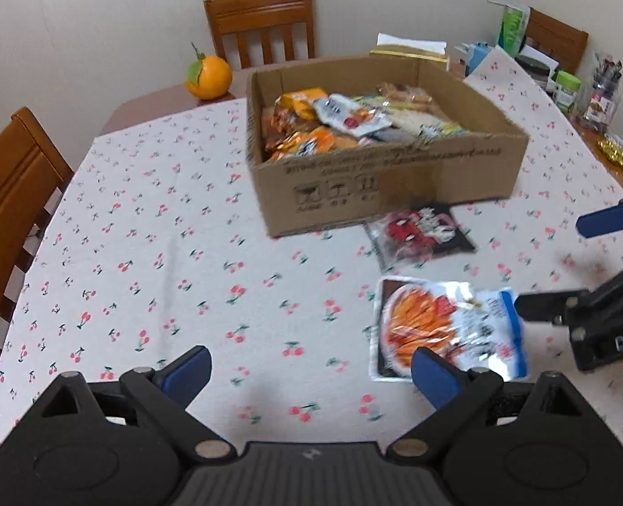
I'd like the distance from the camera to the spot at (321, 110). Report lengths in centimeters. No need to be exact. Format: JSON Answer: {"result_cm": 35}
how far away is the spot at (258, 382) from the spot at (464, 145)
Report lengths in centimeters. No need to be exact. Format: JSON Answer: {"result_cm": 24}
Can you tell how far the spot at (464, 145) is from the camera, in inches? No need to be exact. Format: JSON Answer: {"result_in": 10}
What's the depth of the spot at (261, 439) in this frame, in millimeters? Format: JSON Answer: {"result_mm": 183}
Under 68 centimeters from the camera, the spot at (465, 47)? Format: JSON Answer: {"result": false}
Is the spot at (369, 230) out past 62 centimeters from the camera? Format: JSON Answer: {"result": false}
